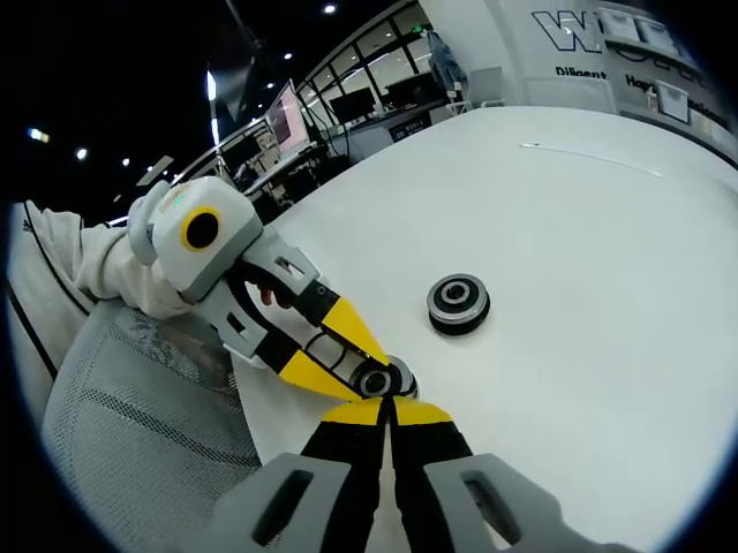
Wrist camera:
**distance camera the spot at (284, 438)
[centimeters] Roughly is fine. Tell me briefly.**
The spot at (284, 438) lies at roughly 14 cm from the camera.

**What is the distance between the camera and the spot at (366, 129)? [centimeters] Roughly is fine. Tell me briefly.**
The spot at (366, 129) lies at roughly 193 cm from the camera.

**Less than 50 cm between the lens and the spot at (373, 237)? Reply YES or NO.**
YES

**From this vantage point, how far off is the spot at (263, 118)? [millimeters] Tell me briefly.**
The range from the camera to the spot at (263, 118) is 4299 mm.

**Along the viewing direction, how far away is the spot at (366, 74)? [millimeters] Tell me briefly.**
The distance from the camera to the spot at (366, 74) is 3068 mm.

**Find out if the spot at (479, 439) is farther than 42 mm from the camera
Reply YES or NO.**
YES

